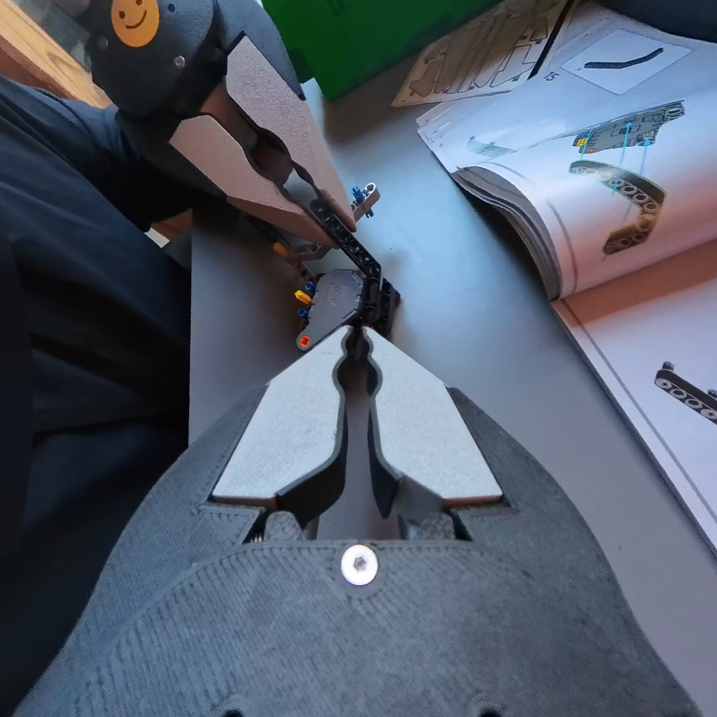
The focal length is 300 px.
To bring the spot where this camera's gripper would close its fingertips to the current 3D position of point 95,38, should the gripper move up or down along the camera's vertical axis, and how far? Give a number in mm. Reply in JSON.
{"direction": "up", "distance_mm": 145}

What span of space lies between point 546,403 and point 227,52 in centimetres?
22.8

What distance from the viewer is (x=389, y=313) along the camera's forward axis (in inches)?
6.82

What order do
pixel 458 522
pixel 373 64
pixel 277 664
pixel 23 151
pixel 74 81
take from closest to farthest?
pixel 277 664
pixel 458 522
pixel 23 151
pixel 373 64
pixel 74 81

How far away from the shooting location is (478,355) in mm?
156

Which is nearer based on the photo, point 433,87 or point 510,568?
point 510,568

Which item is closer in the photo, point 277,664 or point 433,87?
point 277,664

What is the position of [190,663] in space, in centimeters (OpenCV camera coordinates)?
(-2.2, 4.0, 4.0)

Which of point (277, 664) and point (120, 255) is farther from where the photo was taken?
point (120, 255)

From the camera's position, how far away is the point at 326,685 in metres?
0.038

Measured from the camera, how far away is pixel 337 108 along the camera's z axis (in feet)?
0.932

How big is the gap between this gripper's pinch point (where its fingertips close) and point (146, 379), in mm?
193

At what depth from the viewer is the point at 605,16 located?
0.618ft

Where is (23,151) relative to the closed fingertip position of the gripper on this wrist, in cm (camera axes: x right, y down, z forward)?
(-24.9, -14.0, 7.1)

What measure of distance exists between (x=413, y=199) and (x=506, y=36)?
144 millimetres

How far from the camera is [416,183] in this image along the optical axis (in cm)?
21.2

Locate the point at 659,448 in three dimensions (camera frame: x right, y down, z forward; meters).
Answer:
(0.114, 0.034, 0.114)

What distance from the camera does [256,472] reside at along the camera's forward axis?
69 mm

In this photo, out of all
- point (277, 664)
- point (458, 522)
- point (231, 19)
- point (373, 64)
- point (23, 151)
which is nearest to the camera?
point (277, 664)

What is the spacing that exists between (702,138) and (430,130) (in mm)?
161

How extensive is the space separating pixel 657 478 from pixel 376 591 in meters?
0.130

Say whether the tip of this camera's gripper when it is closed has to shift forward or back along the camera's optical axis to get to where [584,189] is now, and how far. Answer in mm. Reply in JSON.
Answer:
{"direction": "back", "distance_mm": 36}

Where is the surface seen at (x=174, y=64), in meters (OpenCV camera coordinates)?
(-0.091, -0.145, 0.148)

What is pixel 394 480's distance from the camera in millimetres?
69

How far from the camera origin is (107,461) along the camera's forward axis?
20.8 cm

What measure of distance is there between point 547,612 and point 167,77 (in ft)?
0.786

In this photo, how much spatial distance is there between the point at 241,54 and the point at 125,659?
218 millimetres
